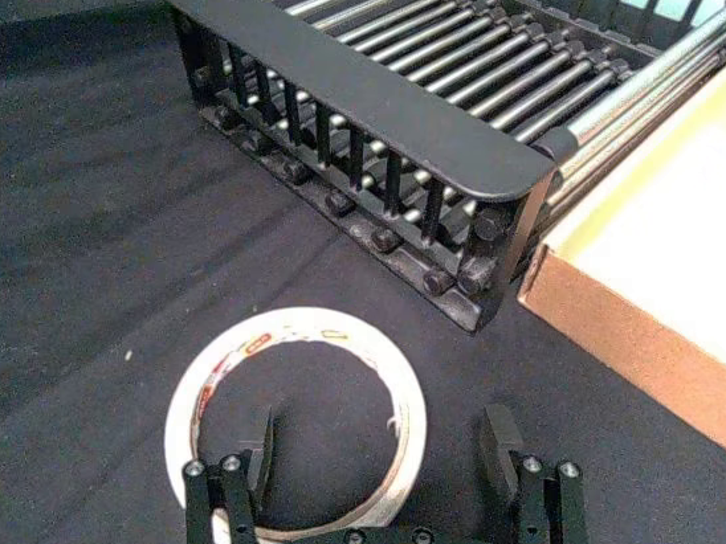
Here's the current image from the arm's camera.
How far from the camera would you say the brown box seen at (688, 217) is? Around 10.4 inches.
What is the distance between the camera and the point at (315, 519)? Around 6.9 inches.
